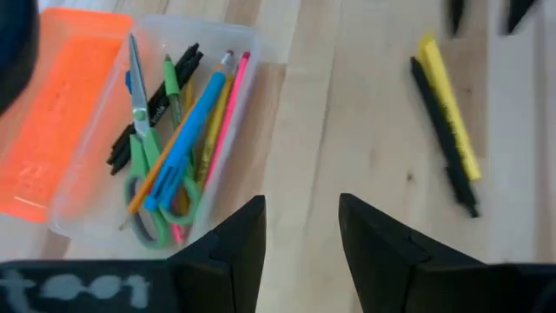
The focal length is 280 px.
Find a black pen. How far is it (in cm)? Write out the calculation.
Location: (443, 130)
Edge pixels: (417, 60), (472, 217)
Apparent size = sqrt((472 - 417)^2 + (217 - 60)^2) = 166 px
Actual size: about 14.0 cm
Depth = focal length * actual size / apparent size = 280 * 14.0 / 166 = 23.6 cm
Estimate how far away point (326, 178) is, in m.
0.241
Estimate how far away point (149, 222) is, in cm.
24.9
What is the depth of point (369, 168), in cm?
23.7
